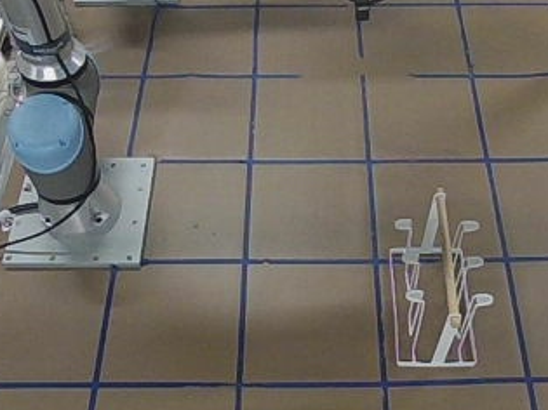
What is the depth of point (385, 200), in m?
1.25
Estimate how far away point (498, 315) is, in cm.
112.5
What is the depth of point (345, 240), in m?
1.21
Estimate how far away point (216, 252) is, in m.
1.19
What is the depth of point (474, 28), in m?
1.50
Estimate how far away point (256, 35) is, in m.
1.50
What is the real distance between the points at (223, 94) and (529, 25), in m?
0.74
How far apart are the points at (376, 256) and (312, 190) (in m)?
0.20
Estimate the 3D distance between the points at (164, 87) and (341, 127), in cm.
40.2
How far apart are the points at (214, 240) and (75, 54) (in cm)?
39.2
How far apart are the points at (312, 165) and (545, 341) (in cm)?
56.0
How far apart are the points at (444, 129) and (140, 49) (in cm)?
71.4
